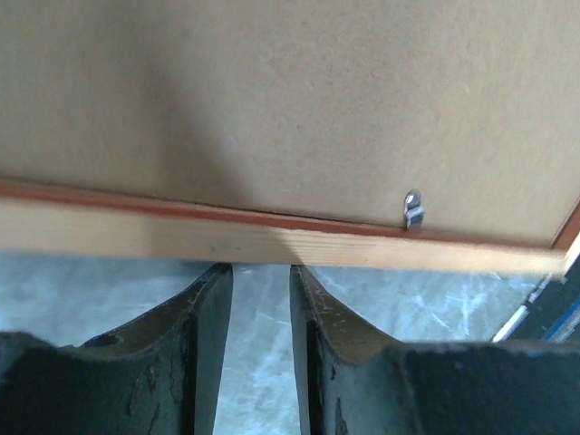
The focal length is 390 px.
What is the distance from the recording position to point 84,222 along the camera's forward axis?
0.111 m

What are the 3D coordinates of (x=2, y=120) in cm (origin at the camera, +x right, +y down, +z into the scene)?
(-7.5, -2.5, 9.8)

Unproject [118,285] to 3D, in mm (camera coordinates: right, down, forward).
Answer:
(-60, 24, 134)

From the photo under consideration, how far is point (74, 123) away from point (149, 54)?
1.10 inches

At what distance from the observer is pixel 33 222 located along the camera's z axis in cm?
10.5

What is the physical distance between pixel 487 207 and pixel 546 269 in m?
0.076

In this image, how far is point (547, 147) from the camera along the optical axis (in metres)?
0.198

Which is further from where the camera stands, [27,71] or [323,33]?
[323,33]

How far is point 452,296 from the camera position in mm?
228

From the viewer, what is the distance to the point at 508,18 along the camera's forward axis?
0.152 m

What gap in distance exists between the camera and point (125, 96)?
107mm

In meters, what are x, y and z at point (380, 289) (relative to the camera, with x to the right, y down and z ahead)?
(0.045, 0.036, 0.196)

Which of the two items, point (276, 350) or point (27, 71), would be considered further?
point (276, 350)

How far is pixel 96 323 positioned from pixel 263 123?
92 millimetres

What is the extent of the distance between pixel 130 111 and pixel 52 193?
33 mm

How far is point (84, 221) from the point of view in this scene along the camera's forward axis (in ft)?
0.366

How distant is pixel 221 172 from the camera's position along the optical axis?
132 mm

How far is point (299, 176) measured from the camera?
0.146 m

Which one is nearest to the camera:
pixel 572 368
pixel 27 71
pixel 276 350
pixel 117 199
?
pixel 572 368

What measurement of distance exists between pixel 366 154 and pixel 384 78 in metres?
0.028

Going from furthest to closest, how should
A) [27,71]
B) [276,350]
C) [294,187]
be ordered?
1. [276,350]
2. [294,187]
3. [27,71]

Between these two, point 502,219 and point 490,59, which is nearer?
point 490,59

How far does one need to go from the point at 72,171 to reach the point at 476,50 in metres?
0.150
